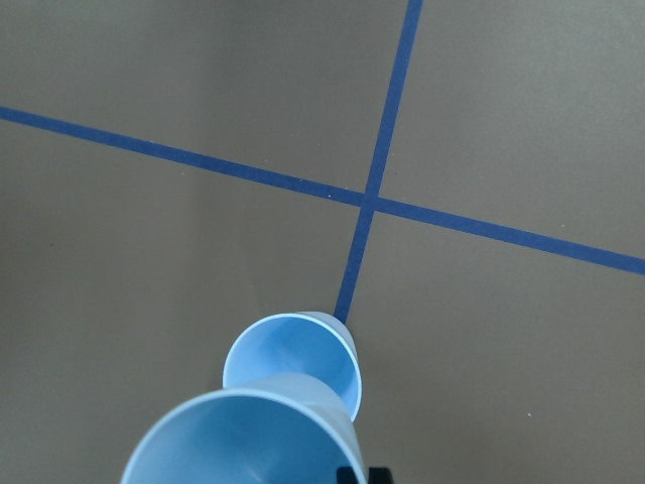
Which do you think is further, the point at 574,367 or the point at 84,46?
the point at 84,46

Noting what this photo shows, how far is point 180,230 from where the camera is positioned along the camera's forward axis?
1.141ft

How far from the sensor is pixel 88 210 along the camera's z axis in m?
0.359

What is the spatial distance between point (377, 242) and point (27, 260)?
0.902ft

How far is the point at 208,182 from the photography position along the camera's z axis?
345 millimetres

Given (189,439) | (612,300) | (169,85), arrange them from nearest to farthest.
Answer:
(189,439), (612,300), (169,85)

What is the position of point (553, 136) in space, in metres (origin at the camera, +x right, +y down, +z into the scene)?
(0.154, -0.069, 0.310)

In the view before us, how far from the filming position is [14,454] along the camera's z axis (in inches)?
14.42

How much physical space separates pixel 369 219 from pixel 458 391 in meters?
0.133

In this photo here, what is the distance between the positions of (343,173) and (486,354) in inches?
6.23

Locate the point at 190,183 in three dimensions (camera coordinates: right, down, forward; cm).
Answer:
(-9.8, -4.3, 34.7)

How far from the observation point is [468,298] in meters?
0.317

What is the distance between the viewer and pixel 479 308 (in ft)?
1.037

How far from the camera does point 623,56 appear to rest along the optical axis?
30.4 cm

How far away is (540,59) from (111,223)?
0.330 m

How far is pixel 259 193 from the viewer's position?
339 millimetres

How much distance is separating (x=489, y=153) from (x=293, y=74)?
0.489ft

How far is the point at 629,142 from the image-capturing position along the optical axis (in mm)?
303

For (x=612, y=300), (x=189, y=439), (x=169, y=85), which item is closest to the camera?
(x=189, y=439)

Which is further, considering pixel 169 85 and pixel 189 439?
pixel 169 85

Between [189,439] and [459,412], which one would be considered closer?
[189,439]

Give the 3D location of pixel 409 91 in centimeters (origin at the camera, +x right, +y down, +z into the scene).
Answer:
(6.1, -10.4, 32.5)
